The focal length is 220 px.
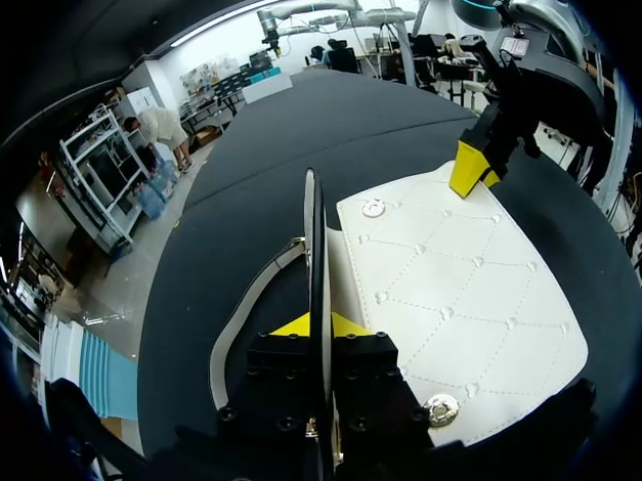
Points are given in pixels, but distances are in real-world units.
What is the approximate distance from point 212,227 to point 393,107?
1.577 feet

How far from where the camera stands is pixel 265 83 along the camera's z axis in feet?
3.706

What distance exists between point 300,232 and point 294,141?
0.276 metres

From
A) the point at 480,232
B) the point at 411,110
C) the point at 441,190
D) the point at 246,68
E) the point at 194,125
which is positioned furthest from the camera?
the point at 194,125

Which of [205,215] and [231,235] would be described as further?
[205,215]

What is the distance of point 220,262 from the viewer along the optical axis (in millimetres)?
247

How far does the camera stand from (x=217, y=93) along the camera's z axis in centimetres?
373.1

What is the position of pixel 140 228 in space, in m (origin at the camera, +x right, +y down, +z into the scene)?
(-2.678, -0.167, 2.395)

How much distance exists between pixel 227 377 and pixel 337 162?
31.6 cm

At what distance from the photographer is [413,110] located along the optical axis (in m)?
0.411

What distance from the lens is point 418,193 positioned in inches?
6.82

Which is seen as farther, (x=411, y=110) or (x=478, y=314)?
(x=411, y=110)

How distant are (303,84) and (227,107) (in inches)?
165.99

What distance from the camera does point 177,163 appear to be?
324.1 cm

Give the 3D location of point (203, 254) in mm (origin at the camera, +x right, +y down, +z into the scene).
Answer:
(-162, 19, 268)

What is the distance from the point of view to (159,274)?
269 millimetres

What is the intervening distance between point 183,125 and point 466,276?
5824 millimetres

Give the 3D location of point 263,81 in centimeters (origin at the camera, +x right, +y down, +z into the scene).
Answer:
(-38.5, -106.6, 113.0)

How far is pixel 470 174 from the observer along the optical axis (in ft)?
0.440

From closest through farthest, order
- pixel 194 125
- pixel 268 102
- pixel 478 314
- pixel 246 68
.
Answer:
pixel 478 314, pixel 268 102, pixel 246 68, pixel 194 125

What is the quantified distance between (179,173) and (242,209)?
4.026m

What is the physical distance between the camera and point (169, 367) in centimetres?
16.5

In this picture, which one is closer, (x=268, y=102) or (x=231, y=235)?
(x=231, y=235)
